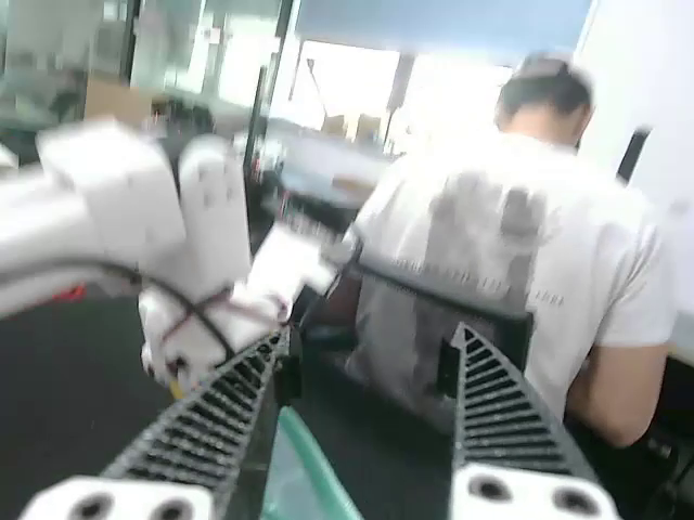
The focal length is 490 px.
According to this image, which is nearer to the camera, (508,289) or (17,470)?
(17,470)

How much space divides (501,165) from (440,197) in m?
0.090

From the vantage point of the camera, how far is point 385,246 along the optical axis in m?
0.723

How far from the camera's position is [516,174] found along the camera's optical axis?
0.642 m

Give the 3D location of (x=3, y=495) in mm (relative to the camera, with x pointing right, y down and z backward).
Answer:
(-253, 168, -345)

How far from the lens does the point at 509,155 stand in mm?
673

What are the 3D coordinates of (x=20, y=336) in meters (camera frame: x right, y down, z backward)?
(-0.353, 0.080, -0.513)

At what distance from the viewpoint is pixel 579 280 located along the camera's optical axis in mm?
602

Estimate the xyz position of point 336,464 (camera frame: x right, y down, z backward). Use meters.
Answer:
(-0.018, 0.186, -0.447)

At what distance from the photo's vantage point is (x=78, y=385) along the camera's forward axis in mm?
466

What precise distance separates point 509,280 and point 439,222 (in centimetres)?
12.0

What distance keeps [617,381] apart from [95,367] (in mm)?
613

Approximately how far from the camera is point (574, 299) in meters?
0.606

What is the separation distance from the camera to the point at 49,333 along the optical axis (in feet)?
1.739

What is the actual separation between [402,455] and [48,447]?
1.008 feet

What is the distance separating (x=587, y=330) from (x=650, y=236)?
13.6 centimetres

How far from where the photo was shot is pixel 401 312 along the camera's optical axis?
0.644 meters

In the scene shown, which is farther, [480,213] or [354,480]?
[480,213]

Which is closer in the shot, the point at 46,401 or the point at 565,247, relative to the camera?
the point at 46,401

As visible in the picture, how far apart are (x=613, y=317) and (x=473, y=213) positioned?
21.7 cm

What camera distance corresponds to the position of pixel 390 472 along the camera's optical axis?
1.487 ft
